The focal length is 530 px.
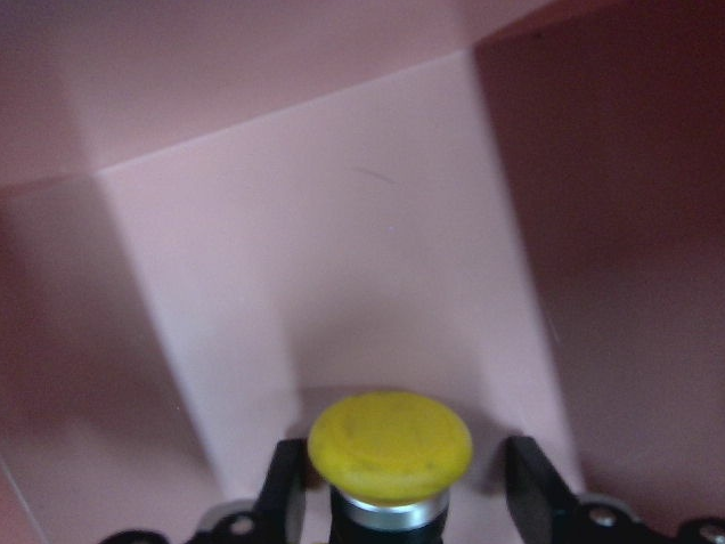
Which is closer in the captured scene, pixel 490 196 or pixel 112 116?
pixel 112 116

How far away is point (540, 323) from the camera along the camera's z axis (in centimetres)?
14.0

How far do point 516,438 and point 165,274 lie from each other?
0.345 ft

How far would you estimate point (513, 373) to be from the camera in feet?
0.469

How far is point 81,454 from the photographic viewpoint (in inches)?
5.95

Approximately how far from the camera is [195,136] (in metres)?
0.129

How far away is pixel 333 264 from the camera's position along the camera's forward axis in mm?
137

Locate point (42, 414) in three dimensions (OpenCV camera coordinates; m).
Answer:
(-0.090, 0.040, 0.149)

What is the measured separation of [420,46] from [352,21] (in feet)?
0.077

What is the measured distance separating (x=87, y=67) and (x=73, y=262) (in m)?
0.062

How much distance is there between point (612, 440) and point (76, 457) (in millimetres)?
152

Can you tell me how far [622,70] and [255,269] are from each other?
102 mm

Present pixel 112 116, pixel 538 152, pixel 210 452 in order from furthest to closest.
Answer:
pixel 210 452 → pixel 538 152 → pixel 112 116

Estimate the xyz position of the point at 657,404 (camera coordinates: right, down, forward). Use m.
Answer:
(0.081, 0.036, 0.144)

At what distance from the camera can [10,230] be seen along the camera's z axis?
0.448ft

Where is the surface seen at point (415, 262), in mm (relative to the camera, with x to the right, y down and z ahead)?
(14, -2, 137)

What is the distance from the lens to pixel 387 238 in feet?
0.443

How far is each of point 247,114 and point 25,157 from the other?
0.161ft

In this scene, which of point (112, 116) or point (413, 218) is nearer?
point (112, 116)

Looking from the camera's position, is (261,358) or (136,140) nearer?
(136,140)

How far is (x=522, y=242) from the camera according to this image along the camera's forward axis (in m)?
0.135

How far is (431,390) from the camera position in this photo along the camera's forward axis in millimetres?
145

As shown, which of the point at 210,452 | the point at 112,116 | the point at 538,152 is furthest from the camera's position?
the point at 210,452
